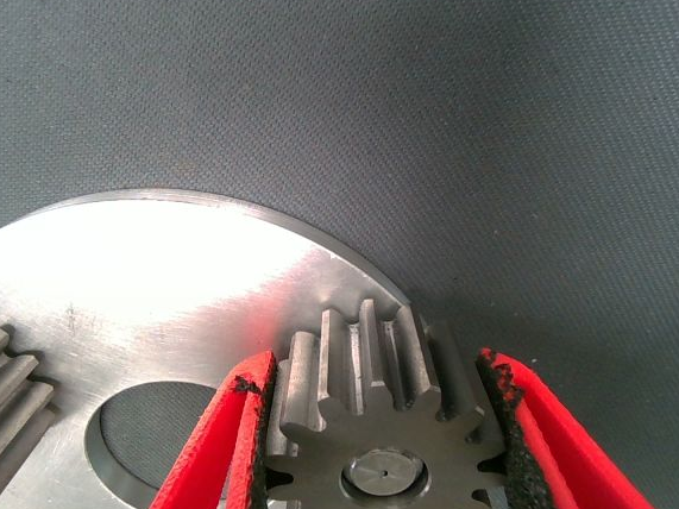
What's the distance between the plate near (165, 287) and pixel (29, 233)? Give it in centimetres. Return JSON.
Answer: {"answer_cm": 2.9}
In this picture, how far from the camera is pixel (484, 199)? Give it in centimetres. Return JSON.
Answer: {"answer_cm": 9.7}
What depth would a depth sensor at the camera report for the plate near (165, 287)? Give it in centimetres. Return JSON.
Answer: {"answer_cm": 9.7}
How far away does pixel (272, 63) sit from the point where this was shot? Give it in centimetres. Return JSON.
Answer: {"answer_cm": 8.5}
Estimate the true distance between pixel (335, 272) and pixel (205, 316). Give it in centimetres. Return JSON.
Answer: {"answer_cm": 3.1}
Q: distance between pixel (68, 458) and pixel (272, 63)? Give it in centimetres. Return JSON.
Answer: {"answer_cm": 11.2}
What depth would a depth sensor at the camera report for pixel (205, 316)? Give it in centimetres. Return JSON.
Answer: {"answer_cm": 10.0}
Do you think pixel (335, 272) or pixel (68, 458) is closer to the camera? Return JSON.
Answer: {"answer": "pixel (335, 272)"}
